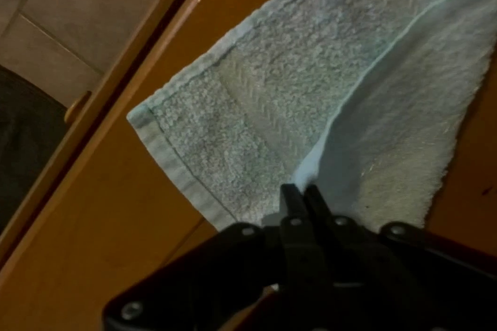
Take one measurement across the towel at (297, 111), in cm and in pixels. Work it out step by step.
Real size ≈ 19.4 cm
Edge pixels: (130, 111), (466, 111)
Apparent size = 466 - 130 = 336 px
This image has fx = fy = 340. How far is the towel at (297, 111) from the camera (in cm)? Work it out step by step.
Depth = focal length · real size / apparent size = 340 · 19.4 / 336 = 19.6 cm
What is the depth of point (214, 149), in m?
0.208
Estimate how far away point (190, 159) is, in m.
0.211
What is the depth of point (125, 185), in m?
0.221
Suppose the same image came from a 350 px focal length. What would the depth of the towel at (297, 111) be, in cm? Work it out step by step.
Depth = focal length · real size / apparent size = 350 · 19.4 / 336 = 20.2 cm
